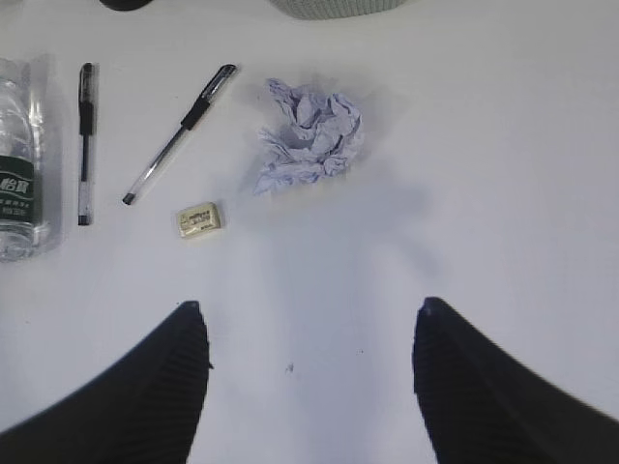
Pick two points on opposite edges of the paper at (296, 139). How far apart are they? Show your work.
Actual span ~ 8.1 cm
Edge pixels: (260, 135), (359, 148)
Span in pixels = sqrt((359 - 260)**2 + (148 - 135)**2) = 100 px
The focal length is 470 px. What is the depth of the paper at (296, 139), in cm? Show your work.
Distance = focal length * actual span / span in pixels = 470 * 8.1 / 100 = 38.1 cm
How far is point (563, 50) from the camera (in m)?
0.36
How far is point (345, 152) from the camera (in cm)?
36.0
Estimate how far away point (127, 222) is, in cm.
41.3
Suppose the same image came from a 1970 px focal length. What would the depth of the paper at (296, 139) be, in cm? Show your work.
Distance = focal length * actual span / span in pixels = 1970 * 8.1 / 100 = 159.6 cm
